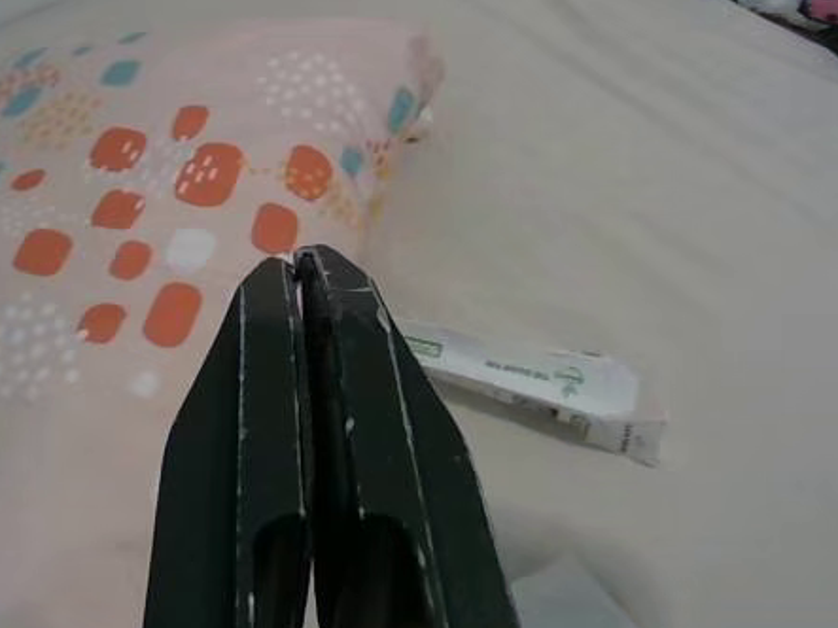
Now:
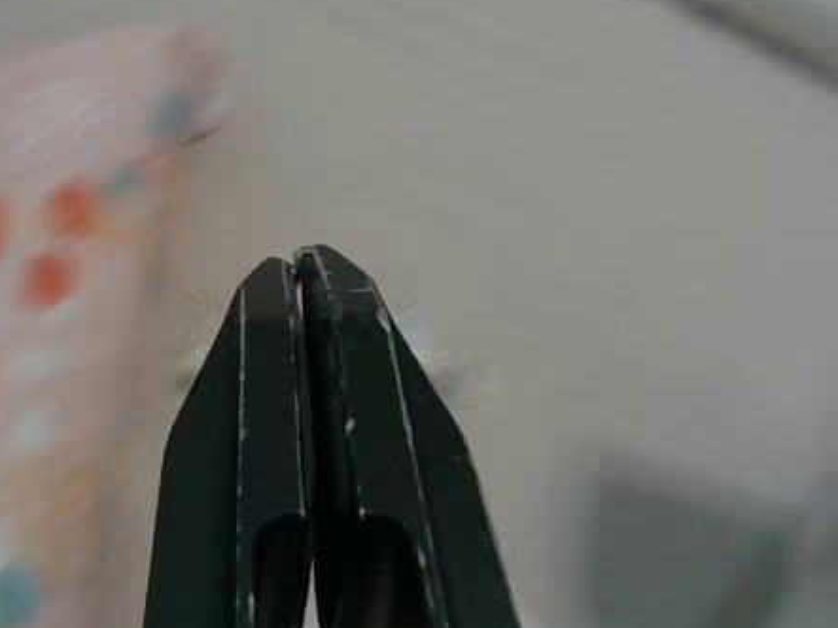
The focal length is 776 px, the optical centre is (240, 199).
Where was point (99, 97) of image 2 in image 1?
[344, 74]
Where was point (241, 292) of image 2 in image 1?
on the gripper
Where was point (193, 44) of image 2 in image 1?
[429, 49]
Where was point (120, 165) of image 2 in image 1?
[352, 143]
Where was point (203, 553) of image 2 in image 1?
on the gripper
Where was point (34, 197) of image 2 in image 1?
[272, 152]
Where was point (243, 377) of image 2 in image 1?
on the gripper
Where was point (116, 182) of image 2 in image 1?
[347, 158]
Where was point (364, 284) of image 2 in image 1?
on the gripper
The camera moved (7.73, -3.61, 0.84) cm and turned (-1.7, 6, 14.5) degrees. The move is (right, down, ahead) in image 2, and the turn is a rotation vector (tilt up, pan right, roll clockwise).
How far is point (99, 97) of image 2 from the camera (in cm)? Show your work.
Same point in image 1: (344, 74)
Lens distortion: small
Without the rotation = (344, 74) rotated by (1.7, -6, -14.5) degrees = (226, 39)
Parallax in x = 226 - 99 = 127 px
Pixels from centre = 226 - 240 = -14 px
Depth = (focal length × move right - pixels from centre × move ahead) / parallax = (776 × 7.73 - (-14) × 0.84) / 127 = (5998.48 - (-11.76)) / 127 = 6010.24 / 127 = 47.3 cm
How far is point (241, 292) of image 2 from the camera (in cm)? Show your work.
Same point in image 1: it moves with the camera, so can't triangulate
Estimated depth ≈ 9.4 cm
